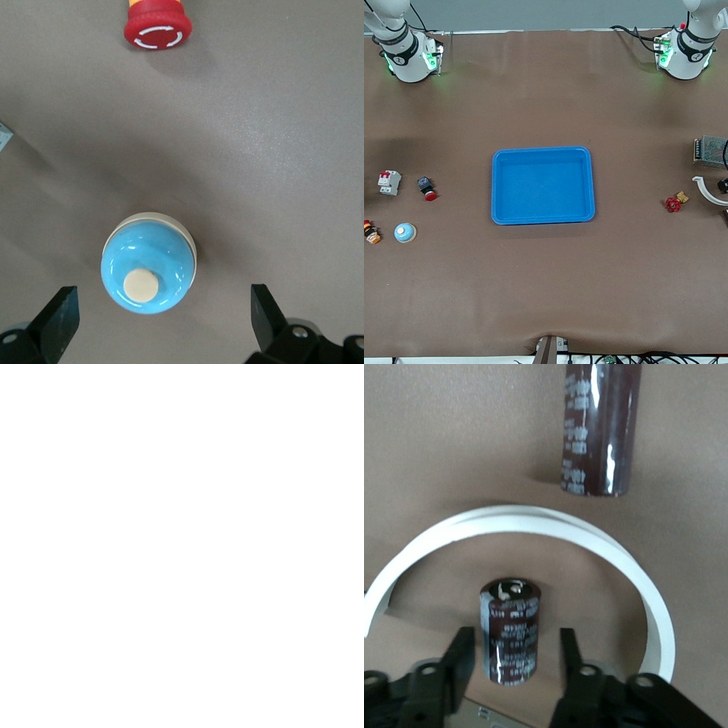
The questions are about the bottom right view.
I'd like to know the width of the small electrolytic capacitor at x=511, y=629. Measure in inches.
1.1 inches
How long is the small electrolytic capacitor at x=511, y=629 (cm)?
5.3 centimetres
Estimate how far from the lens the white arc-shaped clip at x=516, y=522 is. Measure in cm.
13.5 centimetres
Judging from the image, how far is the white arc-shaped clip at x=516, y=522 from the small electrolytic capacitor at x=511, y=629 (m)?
0.050 metres
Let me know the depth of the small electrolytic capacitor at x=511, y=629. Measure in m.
0.144 metres
